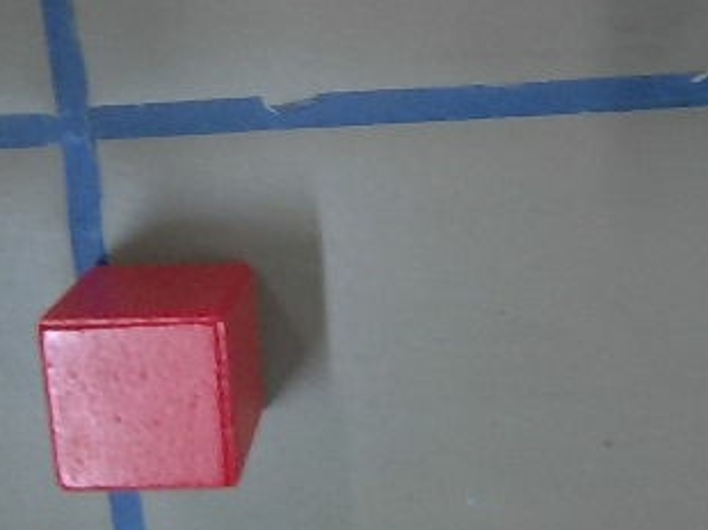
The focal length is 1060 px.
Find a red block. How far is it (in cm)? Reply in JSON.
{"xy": [149, 346], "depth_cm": 27.3}
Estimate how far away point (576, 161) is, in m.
0.308
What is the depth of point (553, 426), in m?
0.330
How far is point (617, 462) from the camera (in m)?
0.333
